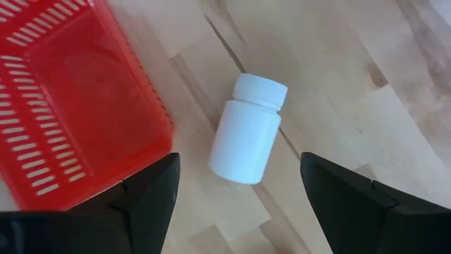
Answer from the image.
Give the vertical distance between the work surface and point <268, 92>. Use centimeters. 3.9
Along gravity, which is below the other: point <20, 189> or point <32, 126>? point <32, 126>
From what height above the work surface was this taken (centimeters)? 18.7
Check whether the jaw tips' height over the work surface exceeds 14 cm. No
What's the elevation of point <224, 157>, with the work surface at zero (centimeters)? 4.1
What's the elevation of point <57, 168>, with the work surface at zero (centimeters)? 2.6
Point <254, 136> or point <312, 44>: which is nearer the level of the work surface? point <312, 44>
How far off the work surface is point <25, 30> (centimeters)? 1.8
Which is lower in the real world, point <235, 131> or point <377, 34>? point <377, 34>
